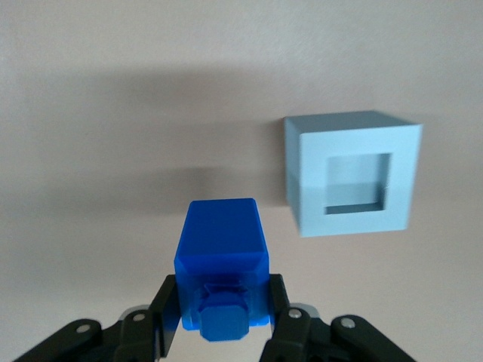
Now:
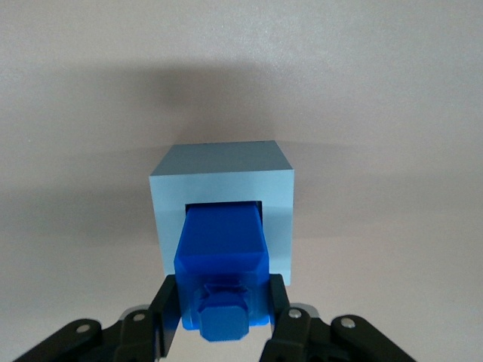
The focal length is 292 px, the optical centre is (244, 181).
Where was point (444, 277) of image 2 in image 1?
out of view
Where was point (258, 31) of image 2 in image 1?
[372, 16]
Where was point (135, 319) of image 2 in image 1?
on the gripper
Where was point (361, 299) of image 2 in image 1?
[433, 264]
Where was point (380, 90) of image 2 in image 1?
[473, 69]
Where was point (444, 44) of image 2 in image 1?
out of view
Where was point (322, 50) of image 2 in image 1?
[426, 34]
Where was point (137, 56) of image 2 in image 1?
[266, 37]
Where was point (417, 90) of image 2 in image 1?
out of view
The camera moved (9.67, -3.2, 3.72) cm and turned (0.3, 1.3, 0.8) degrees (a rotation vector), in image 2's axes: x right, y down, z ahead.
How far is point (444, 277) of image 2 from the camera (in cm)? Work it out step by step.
Match in image 1: out of view, so can't triangulate
Depth ≈ 32.1 cm
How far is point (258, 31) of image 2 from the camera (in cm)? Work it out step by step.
Match in image 1: (372, 16)
Lens distortion: small
Without the rotation = (372, 16) rotated by (-0.3, -1.3, -0.8) degrees = (362, 18)
Parallax in x = 362 - 258 = 104 px
Pixels from centre = 362 - 244 = 118 px
Depth = (focal length × move right - pixels from centre × move ahead) / parallax = (292 × 9.67 - 118 × 3.72) / 104 = (2823.64 - 438.96) / 104 = 2384.68 / 104 = 22.9 cm
